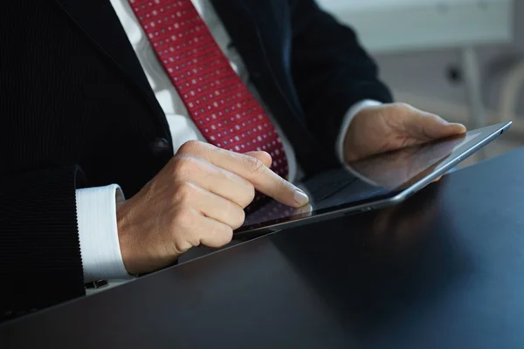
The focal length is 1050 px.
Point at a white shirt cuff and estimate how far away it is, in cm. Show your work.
Location: (99, 233)
Edges: (96, 188), (104, 279)
Span in pixels = √((104 - 96)² + (279 - 188)²) = 91 px
Actual span ≈ 7.1 cm
Distance from the camera = focal length × actual span / span in pixels = 1050 × 7.1 / 91 = 81.9 cm
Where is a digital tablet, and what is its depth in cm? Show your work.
Location: (370, 182)
Edges: (237, 232), (509, 125)
Span in pixels = √((509 - 237)² + (232 - 125)²) = 292 px
Actual span ≈ 22.8 cm
Distance from the camera = focal length × actual span / span in pixels = 1050 × 22.8 / 292 = 82.0 cm
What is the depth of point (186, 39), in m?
0.99
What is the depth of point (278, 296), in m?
0.67
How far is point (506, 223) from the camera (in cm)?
74.9
